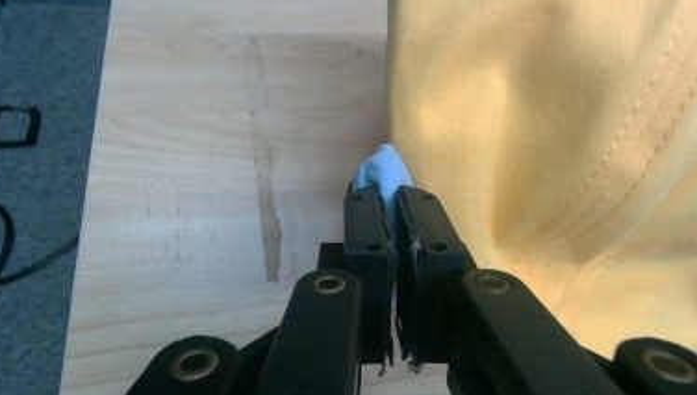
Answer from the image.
**How far is the point at column 393, row 203 from me, looking through this camera? Tell me briefly.**
It's roughly 10.9 cm from the lens.

**Check whether the point at column 412, row 327 lies at a greater depth than the point at column 347, row 101. Answer yes or no.**
No.

**How far is the point at column 34, row 38 from where the picture was taken? Tell me briefly.**
Roughly 96.9 cm from the viewpoint.

**Given the point at column 308, row 288 and the point at column 349, row 60, return the one closer to the camera. Tell me briefly.**
The point at column 308, row 288 is in front.

**Could you work out the distance between the point at column 393, row 203 and the point at column 347, row 101? Tell me briefly.**
They're about 12.9 cm apart.

**Depth of the point at column 240, row 221 from the viewer? Tell me briefly.**
About 18.3 cm from the camera.

**Report the point-to-point distance between the point at column 308, row 288 and the point at column 240, row 221. Tell me briefly.**
About 11.9 cm apart.

